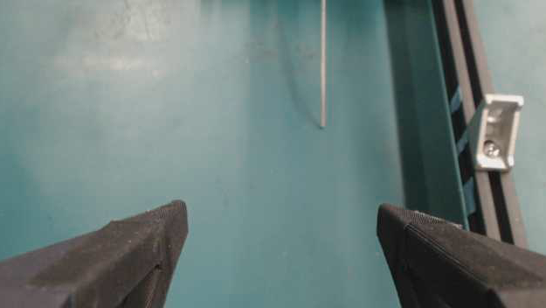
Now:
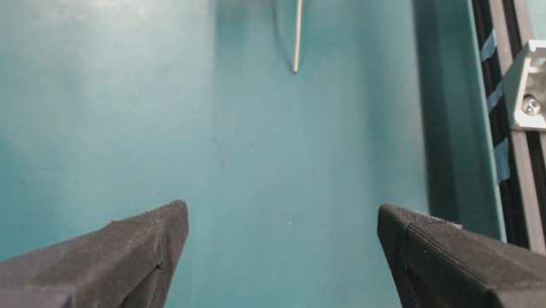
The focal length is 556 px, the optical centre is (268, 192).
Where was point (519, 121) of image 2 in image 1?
[481, 162]
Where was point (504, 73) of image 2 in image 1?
[468, 123]
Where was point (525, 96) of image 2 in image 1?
[486, 142]
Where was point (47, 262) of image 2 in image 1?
on the gripper
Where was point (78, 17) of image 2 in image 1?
[100, 77]
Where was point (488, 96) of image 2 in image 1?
[457, 143]
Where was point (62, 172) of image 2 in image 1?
[85, 209]
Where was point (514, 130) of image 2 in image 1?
[477, 171]
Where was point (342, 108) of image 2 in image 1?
[330, 154]
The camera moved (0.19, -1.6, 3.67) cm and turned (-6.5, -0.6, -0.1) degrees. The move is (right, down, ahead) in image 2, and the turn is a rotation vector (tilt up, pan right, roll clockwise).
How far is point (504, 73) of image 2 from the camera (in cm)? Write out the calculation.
In image 1: (468, 123)
Lens distortion: small
With the camera's turn undone = (468, 123) rotated by (6.5, 0.6, 0.1) degrees = (479, 58)
Parallax in x = 479 - 504 = -25 px
Pixels from centre = 479 - 268 = 211 px
Depth = (focal length * move right - pixels from centre * move ahead) / parallax = (556 * 0.19 - 211 * 3.67) / (-25) = (105.64 - 774.37) / (-25) = -668.73 / (-25) = 26.7 cm
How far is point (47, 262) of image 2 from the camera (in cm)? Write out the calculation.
In image 1: it moves with the camera, so can't triangulate
Estimated depth: about 10.7 cm
